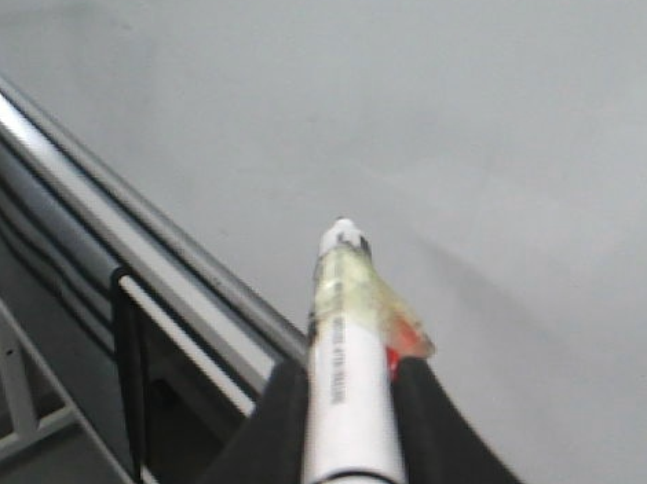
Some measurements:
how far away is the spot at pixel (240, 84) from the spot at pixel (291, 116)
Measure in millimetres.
40 millimetres
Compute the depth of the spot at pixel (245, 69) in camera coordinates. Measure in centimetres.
33.1 centimetres
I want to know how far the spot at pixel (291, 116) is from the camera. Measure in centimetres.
31.6 centimetres
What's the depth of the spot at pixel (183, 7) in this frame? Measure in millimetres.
357 millimetres
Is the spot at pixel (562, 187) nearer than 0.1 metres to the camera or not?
no
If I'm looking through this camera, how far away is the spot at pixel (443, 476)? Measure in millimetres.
78 millimetres
